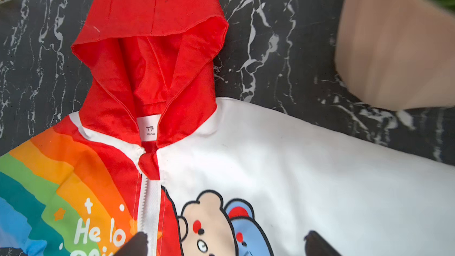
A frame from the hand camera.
Which side of the fingers is the white zip at (148,210) on, and how far over? A rough figure will do. Answer: 4 inches left
Advance the TCP 3 inches along its approach direction: would it remain short of the white zip at (148,210)? Return a boolean. Answer: True
